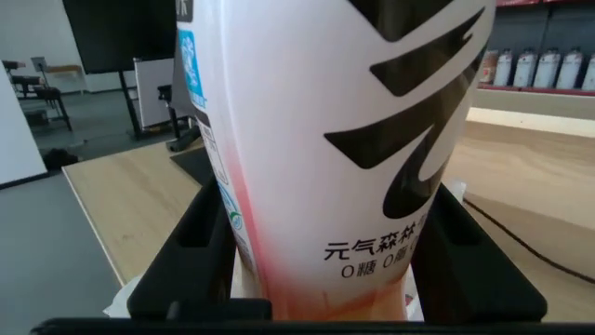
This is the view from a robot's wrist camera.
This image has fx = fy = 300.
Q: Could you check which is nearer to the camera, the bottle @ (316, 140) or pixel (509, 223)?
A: the bottle @ (316, 140)
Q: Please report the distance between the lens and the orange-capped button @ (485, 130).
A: not in this picture
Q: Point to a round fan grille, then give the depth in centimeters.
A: not visible
